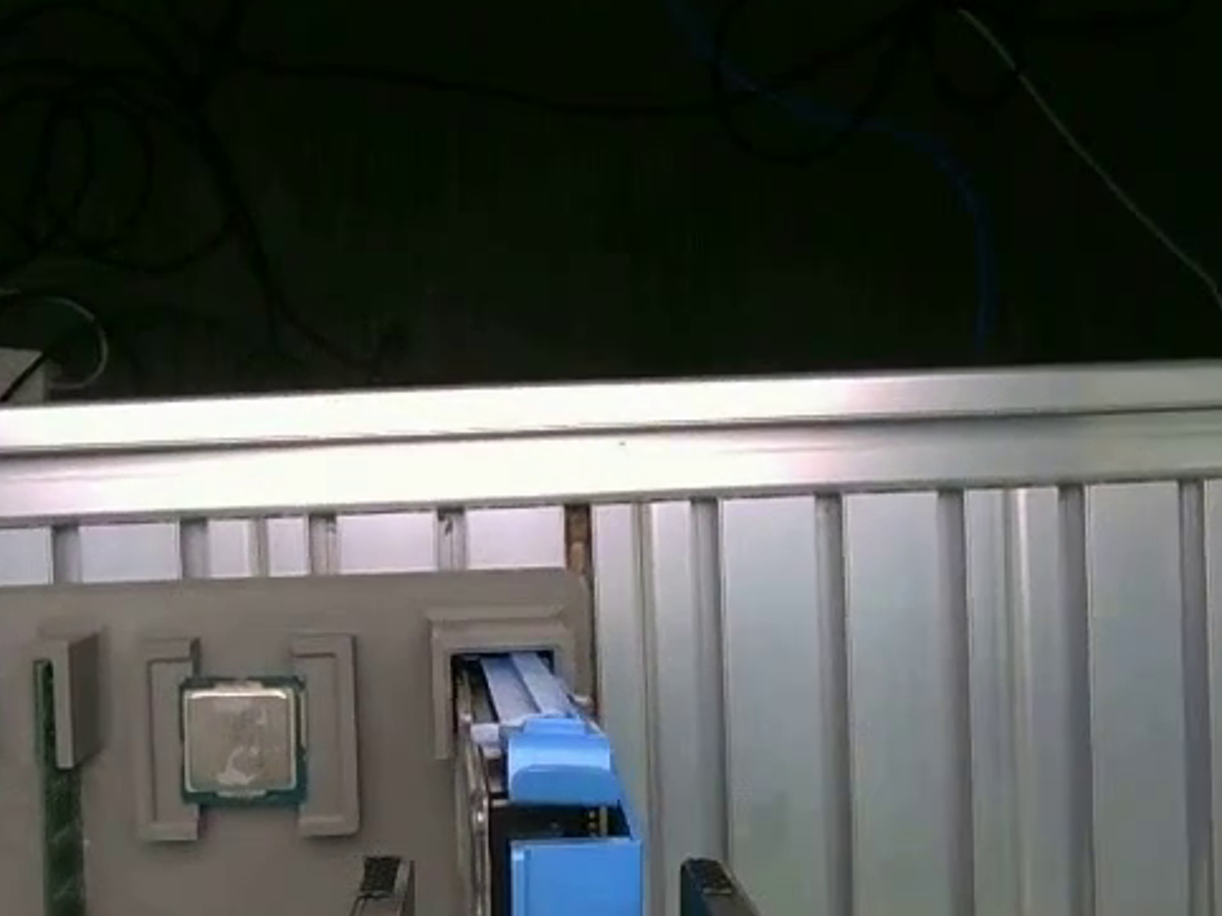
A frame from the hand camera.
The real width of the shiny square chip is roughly 3.6 centimeters.
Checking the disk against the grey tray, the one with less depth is the disk.
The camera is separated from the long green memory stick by 28.8 centimeters.
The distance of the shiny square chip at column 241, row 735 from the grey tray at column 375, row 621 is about 5.1 centimeters.
